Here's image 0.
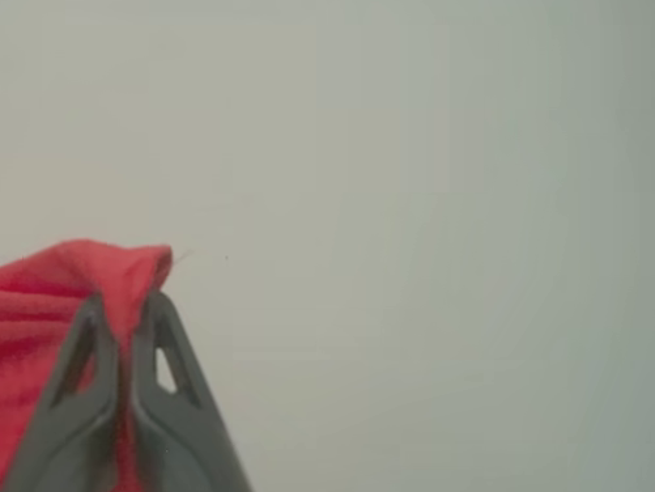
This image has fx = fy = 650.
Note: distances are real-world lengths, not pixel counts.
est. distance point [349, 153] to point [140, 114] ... 5 in
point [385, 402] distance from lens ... 14 in
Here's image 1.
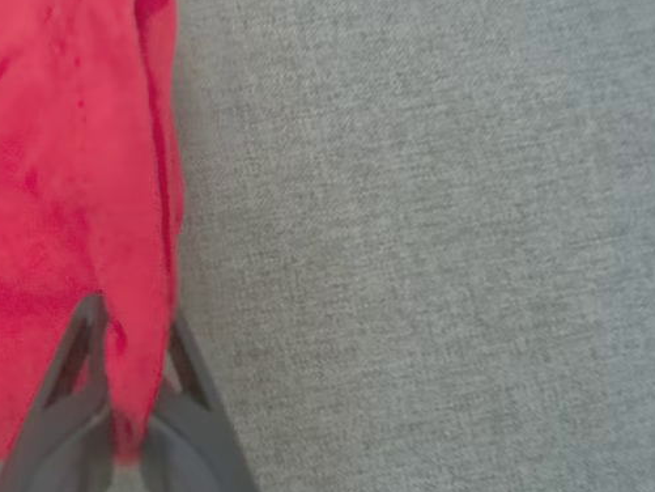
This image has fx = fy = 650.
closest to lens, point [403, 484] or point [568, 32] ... Point [403, 484]
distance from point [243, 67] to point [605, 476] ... 5 in
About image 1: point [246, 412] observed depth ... 5 in
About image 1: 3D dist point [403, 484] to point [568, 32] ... 4 in
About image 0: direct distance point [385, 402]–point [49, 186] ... 9 in
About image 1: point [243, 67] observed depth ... 6 in
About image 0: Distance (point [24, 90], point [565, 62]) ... 12 in
